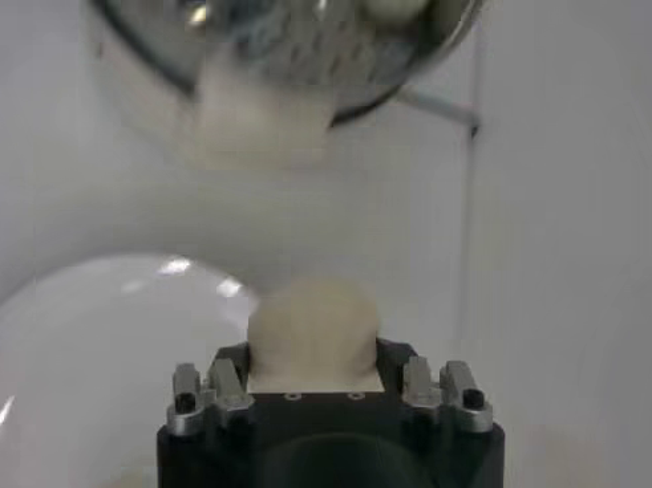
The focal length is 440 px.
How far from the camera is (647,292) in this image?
0.69 meters

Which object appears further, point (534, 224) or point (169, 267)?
point (534, 224)

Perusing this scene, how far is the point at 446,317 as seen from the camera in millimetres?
548

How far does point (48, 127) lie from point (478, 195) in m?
0.49

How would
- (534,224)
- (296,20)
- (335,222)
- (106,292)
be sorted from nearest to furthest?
(296,20) < (106,292) < (335,222) < (534,224)

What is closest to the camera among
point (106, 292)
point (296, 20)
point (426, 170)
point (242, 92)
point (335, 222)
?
point (242, 92)

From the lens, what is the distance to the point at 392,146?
0.54m

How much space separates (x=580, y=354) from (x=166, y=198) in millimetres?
579

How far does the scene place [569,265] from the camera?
2.052 feet

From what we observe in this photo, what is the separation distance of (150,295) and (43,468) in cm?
17.0

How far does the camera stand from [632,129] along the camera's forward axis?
71.3cm

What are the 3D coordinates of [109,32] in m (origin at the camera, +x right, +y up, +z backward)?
(-0.140, 0.137, -0.275)

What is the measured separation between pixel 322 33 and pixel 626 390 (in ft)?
2.14

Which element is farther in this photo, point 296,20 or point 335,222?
point 335,222

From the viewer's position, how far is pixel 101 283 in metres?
0.37

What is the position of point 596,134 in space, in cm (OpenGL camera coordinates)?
(39.5, 16.0, -66.9)

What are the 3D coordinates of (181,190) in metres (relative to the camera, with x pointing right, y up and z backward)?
(-0.144, 0.053, -0.427)

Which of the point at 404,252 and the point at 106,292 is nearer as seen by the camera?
the point at 106,292

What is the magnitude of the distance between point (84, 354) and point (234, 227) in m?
0.18

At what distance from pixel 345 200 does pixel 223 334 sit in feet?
0.66

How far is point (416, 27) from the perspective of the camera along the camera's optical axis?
0.37 m

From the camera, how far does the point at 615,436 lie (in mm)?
634

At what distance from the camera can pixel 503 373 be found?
56.4 cm
